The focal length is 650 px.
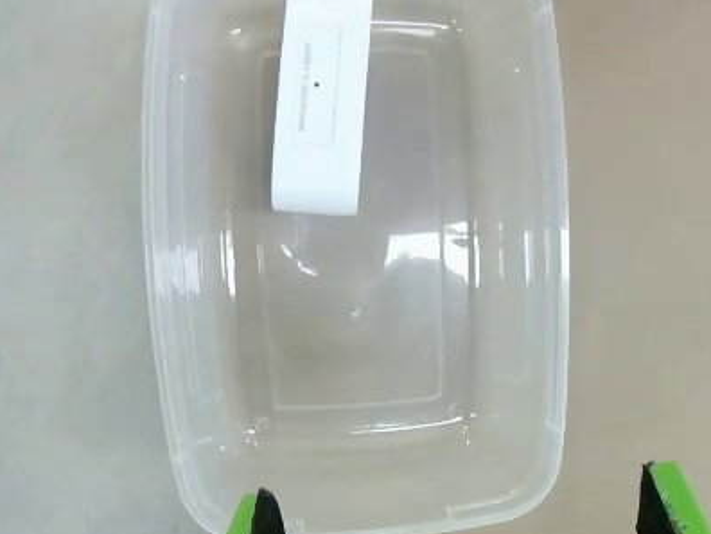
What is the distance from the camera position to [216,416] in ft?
1.270

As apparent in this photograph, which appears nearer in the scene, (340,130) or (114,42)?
(340,130)

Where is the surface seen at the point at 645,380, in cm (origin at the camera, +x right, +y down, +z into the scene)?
(21.3, 8.2, 44.1)

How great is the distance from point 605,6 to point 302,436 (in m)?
0.373

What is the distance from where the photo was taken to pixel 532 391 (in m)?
0.360

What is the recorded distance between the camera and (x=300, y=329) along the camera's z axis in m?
0.421

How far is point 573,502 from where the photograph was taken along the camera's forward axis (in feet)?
1.454

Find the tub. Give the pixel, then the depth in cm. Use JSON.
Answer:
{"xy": [544, 231], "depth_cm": 33.1}

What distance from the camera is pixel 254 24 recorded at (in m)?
0.402

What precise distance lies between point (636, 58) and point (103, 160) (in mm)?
379

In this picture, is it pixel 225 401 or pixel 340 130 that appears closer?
pixel 340 130

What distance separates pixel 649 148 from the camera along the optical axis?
0.432 m

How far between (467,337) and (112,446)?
0.257 metres

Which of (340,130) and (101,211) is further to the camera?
(101,211)

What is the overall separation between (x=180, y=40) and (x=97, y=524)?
0.331 m

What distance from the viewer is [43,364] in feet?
1.350

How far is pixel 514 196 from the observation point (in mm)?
381

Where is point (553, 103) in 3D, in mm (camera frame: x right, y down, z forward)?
(102, -87, 322)

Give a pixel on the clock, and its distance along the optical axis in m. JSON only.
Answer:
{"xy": [322, 94], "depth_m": 0.338}
